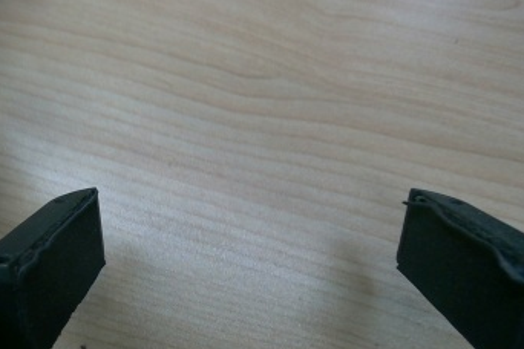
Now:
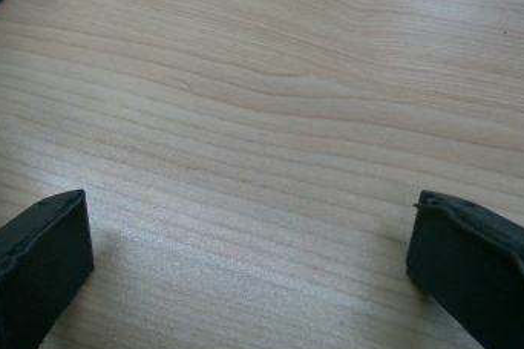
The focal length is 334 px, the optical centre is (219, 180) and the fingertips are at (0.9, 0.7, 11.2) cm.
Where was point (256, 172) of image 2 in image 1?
[231, 168]
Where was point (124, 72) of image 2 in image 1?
[110, 72]
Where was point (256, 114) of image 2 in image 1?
[232, 114]
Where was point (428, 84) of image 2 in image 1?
[386, 88]
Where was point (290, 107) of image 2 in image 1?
[263, 108]
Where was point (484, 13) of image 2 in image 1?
[441, 21]
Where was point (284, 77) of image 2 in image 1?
[258, 79]
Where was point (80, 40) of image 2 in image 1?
[67, 39]
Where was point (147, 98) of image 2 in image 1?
[132, 98]
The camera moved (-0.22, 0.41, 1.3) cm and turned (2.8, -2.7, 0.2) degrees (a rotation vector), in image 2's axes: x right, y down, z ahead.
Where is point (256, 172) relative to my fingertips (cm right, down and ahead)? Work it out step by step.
In image 1: (231, 168)
Lens distortion: small
Without the rotation = (231, 168) rotated by (-2.8, 2.7, -0.2) degrees = (247, 184)
Parallax in y = 184 - 172 = 12 px
Pixels from centre = 184 - 180 = 4 px
Depth = (focal length * move down - pixels from centre * move ahead) / parallax = (334 * 0.41 - 4 * 1.3) / 12 = (136.94 - 5.2) / 12 = 131.74 / 12 = 11.0 cm
Right of the camera = (x - centre x) * depth / focal length = (256 - 219) * 11.0 / 334 = 1.2 cm
Down from the camera = (y - centre y) * depth / focal length = (172 - 180) * 11.0 / 334 = -0.3 cm
From the fingertips = (right, down, depth) - fingertips = (1.2, -0.3, 11.0) - (0.9, 0.7, 11.2) = (0.3, -1.0, -0.2) cm
Would the fingertips close on that exact spot? yes
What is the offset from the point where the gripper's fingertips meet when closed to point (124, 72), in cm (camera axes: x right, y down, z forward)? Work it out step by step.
In image 1: (110, 72)
Lens distortion: small
Without the rotation = (110, 72) rotated by (-2.8, 2.7, -0.2) degrees = (128, 91)
Parallax in y = 91 - 72 = 19 px
Pixels from centre = 91 - 180 = -89 px
Depth = (focal length * move down - pixels from centre * move ahead) / parallax = (334 * 0.41 - (-89) * 1.3) / 19 = (136.94 - (-115.7)) / 19 = 252.64 / 19 = 13.3 cm
Right of the camera = (x - centre x) * depth / focal length = (124 - 219) * 13.3 / 334 = -3.8 cm
Down from the camera = (y - centre y) * depth / focal length = (72 - 180) * 13.3 / 334 = -4.3 cm
From the fingertips = (right, down, depth) - fingertips = (-3.8, -4.3, 13.3) - (0.9, 0.7, 11.2) = (-4.7, -5.0, 2.1) cm
Would the fingertips close on that exact spot? no
